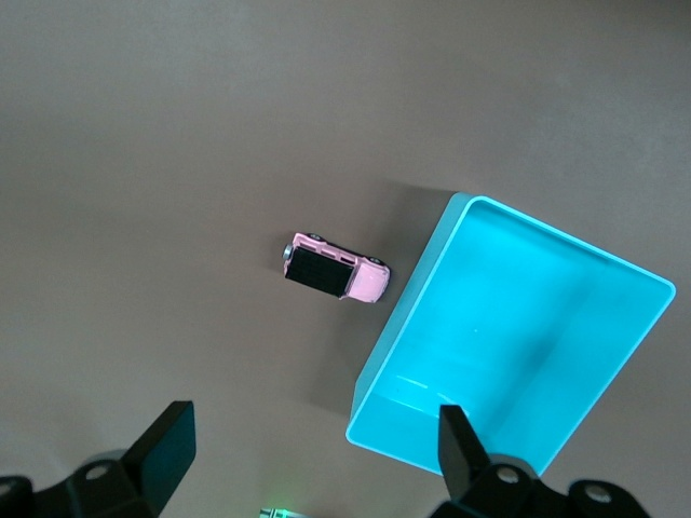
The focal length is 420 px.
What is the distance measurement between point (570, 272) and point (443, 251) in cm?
21.7

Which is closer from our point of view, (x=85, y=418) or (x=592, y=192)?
(x=592, y=192)

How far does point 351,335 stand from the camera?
558 mm

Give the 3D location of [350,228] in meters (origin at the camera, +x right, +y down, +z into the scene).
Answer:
(0.003, -0.040, 0.513)

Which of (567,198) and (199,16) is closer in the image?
(199,16)

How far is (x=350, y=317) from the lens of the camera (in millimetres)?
550

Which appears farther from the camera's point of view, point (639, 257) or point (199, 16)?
point (639, 257)

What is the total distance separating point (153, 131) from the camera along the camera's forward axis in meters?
0.480

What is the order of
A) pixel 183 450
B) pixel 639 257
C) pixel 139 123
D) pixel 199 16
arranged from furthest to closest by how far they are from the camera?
pixel 639 257
pixel 139 123
pixel 199 16
pixel 183 450

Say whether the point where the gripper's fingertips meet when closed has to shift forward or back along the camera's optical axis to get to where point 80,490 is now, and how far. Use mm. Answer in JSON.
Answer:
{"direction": "back", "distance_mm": 65}

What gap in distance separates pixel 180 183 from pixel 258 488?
1.554ft

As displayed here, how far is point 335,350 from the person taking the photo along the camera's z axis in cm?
56.6

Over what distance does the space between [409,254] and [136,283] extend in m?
0.354

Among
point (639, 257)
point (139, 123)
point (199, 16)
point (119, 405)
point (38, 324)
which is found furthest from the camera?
point (119, 405)

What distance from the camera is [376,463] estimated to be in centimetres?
62.4

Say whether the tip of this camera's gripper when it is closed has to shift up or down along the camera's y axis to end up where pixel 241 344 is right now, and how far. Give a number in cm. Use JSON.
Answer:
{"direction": "down", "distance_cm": 5.4}

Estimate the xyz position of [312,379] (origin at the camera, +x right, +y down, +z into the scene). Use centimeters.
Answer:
(-4.9, 16.5, 58.0)

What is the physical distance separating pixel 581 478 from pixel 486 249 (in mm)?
404

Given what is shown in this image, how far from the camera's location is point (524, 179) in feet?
1.603

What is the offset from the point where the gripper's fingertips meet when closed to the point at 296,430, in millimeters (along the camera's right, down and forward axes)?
(-64, 188, 444)

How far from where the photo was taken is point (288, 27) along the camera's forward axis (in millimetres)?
444

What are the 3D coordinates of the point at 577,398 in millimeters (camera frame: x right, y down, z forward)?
(260, 157, 469)

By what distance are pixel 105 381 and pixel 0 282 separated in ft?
0.615

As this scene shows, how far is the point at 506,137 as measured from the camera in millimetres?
474

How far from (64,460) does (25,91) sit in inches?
20.90

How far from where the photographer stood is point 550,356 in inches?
21.11

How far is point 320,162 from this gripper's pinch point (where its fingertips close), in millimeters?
369
